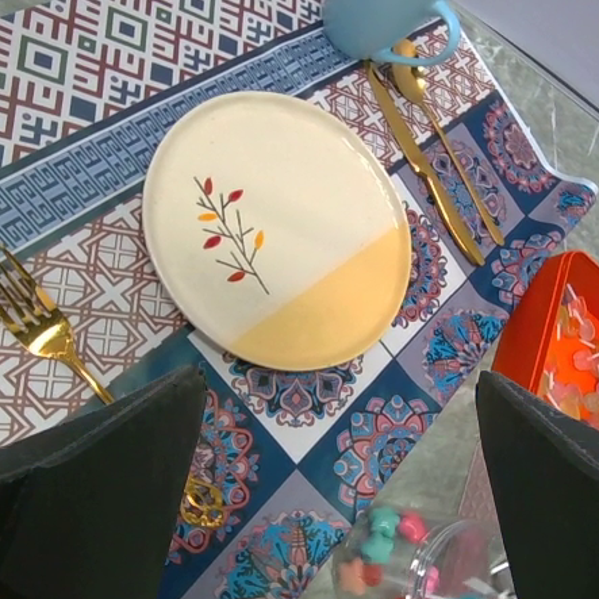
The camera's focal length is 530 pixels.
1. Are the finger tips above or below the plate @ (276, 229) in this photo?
below
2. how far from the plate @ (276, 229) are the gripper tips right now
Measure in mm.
roughly 252 millimeters
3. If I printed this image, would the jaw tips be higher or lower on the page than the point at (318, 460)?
higher
